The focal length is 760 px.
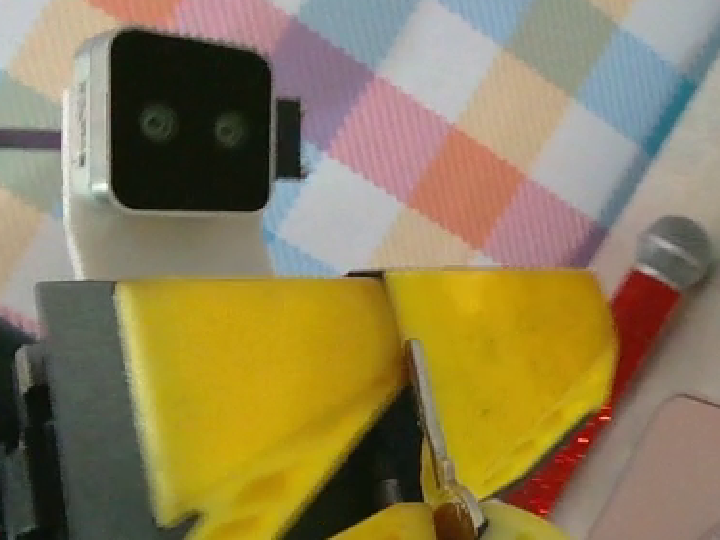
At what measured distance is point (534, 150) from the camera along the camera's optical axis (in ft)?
2.37

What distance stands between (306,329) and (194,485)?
0.02 m

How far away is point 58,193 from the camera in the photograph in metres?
0.68

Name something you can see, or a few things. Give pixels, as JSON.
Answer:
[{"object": "small thin silvery metal key", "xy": [431, 429]}]

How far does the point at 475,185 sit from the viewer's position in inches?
28.31

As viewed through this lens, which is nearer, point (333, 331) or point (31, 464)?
point (333, 331)

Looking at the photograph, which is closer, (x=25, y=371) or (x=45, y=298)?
(x=45, y=298)

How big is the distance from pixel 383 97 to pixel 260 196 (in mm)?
529

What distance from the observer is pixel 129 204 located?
0.18 meters

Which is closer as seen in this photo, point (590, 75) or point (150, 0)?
point (150, 0)

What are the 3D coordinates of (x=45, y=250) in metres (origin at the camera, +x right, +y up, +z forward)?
(-0.272, 0.017, 0.686)

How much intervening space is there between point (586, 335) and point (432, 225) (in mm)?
584

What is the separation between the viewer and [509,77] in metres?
0.71

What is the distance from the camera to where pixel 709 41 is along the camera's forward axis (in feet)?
2.39

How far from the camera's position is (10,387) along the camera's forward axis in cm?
21.3

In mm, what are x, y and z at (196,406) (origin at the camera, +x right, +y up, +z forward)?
(-21, -17, 99)

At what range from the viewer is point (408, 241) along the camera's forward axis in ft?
2.36

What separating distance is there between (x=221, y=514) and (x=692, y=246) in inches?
17.30
